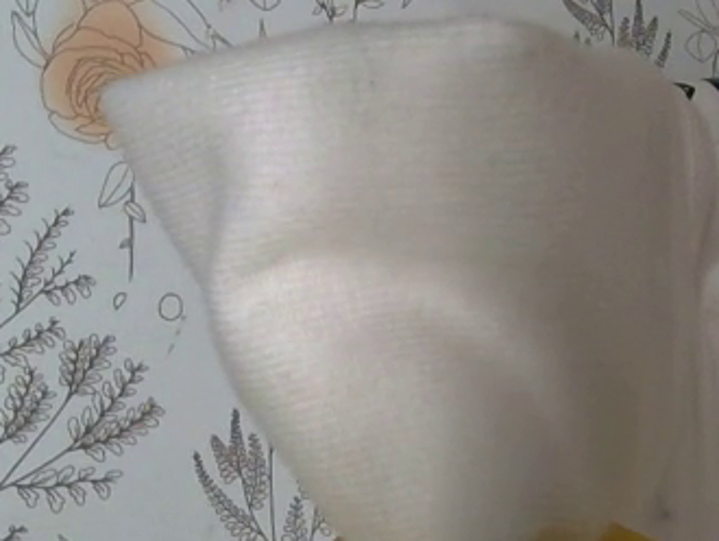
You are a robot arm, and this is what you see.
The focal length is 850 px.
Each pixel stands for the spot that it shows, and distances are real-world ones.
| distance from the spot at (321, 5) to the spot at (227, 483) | 0.12 meters |
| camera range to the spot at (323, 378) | 0.07 meters |
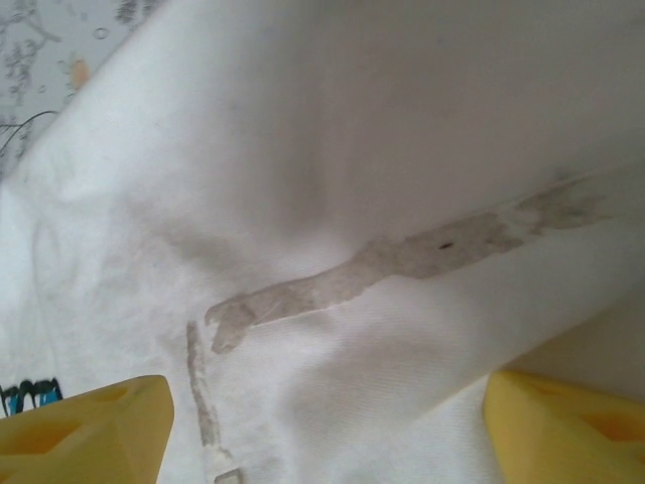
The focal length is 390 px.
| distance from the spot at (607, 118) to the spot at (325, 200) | 0.07 meters |
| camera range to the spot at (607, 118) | 0.08 meters |
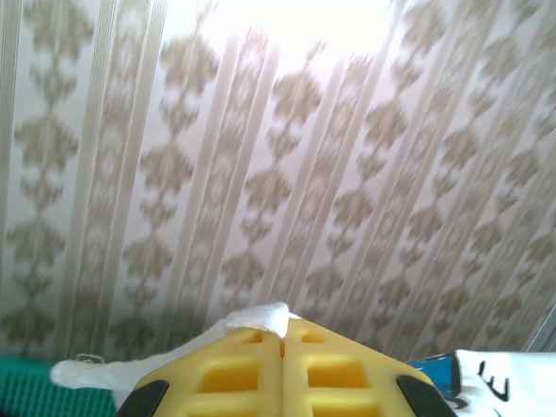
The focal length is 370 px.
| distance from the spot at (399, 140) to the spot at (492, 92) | 0.16 meters |
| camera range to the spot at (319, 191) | 0.54 meters |
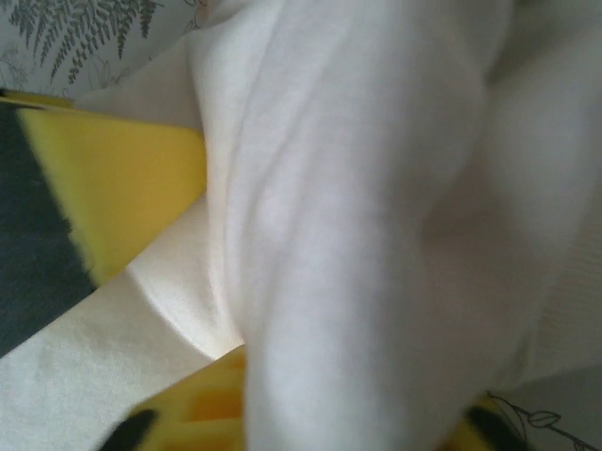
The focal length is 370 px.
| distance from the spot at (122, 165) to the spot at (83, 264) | 0.02 meters |
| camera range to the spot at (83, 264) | 0.07 meters |
